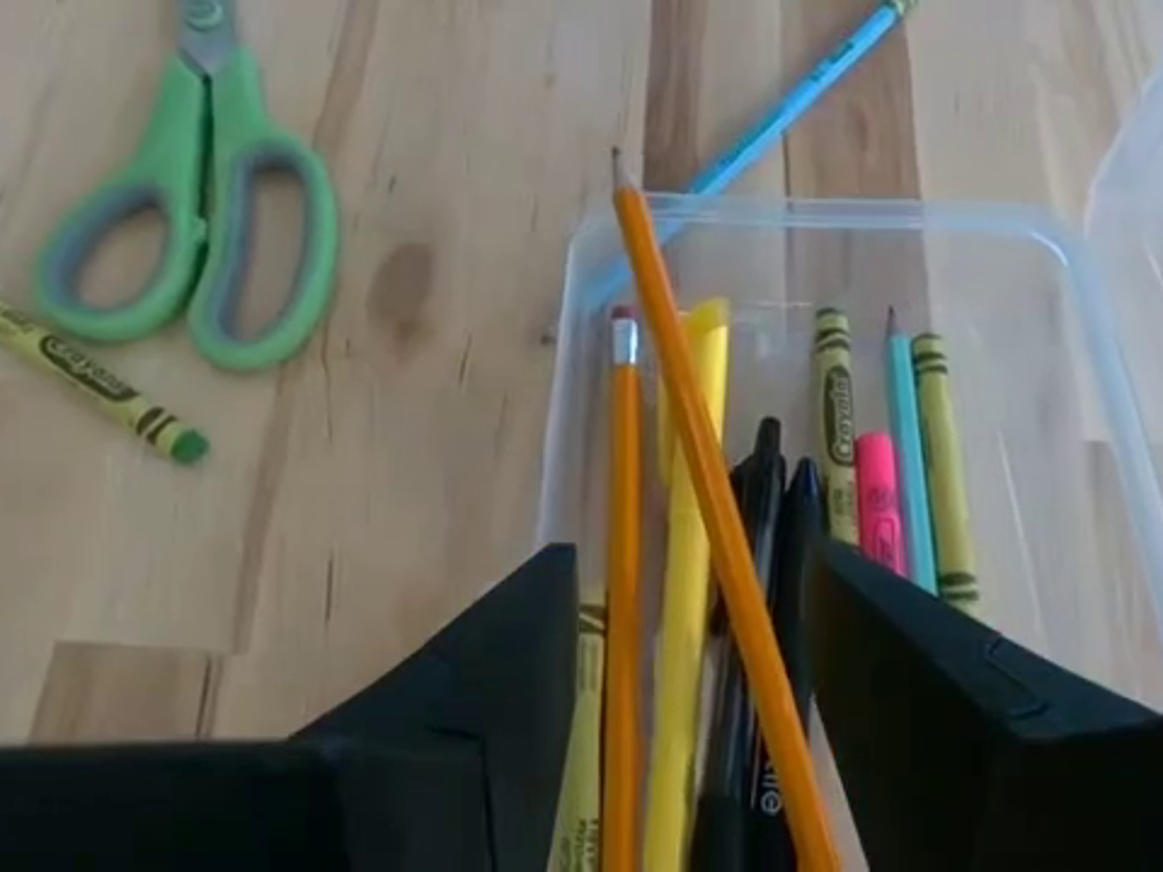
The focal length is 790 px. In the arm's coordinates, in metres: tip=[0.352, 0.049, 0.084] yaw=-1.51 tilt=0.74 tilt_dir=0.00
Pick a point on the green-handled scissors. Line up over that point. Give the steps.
Green-handled scissors: at (214, 141)
Spot straight below the gripper: (642, 643)
Error right in the image ≈ -0.120 m
Error up in the image ≈ 0.137 m
Image right, in the arm's axes = (cos(yaw), sin(yaw)) = (cos(-1.51), sin(-1.51)) = (0.061, -0.998)
Image up, in the arm's axes = (-sin(yaw), cos(yaw)) = (0.998, 0.061)
Move = error right × image right + error up × image up = -0.120 × (0.061, -0.998) + 0.137 × (0.998, 0.061) = (0.129, 0.128) m
New position = tip + move = (0.352, 0.049) + (0.129, 0.128) = (0.481, 0.177) m
Length of the move = √(0.129² + 0.128²) = 0.182 m
Lined up before moving (within 0.02 m)? 0.182 ≥ 0.02, so no
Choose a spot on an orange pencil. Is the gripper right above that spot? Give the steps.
Orange pencil: at (623, 727)
Spot straight below the gripper: (642, 643)
Error right in the image ≈ -0.004 m
Error up in the image ≈ -0.019 m
Image right, in the arm's axes = (cos(yaw), sin(yaw)) = (cos(-1.51), sin(-1.51)) = (0.061, -0.998)
Image up, in the arm's axes = (-sin(yaw), cos(yaw)) = (0.998, 0.061)
Move = error right × image right + error up × image up = -0.004 × (0.061, -0.998) + (-0.019) × (0.998, 0.061) = (-0.019, 0.003) m
New position = tip + move = (0.352, 0.049) + (-0.019, 0.003) = (0.333, 0.052) m
Length of the move = √((-0.019)² + 0.003²) = 0.019 m
Lined up (within 0.02 m)? 0.019 < 0.02, so yes
